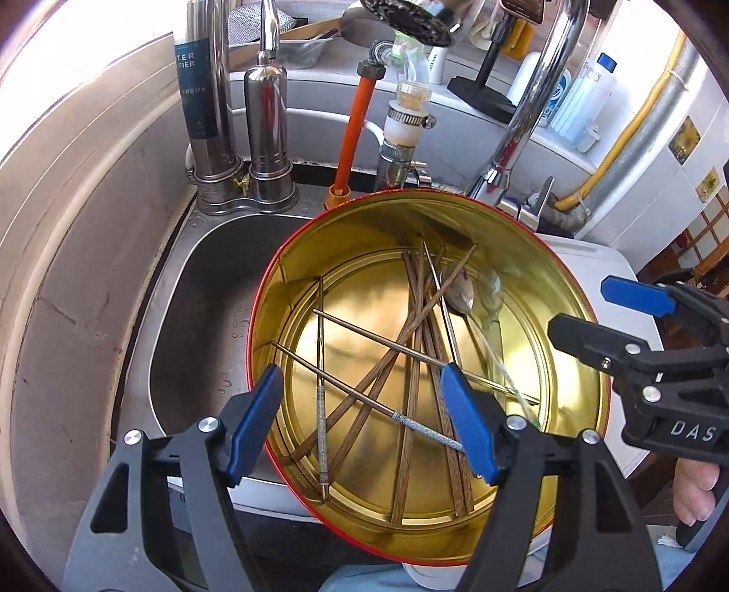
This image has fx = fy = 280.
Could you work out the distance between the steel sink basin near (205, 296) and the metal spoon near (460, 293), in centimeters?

Roughly 30.9 cm.

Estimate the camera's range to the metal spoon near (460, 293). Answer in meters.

I'd estimate 0.252 m.

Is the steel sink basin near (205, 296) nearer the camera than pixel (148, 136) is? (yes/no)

No

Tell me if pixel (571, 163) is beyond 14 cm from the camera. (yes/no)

Yes

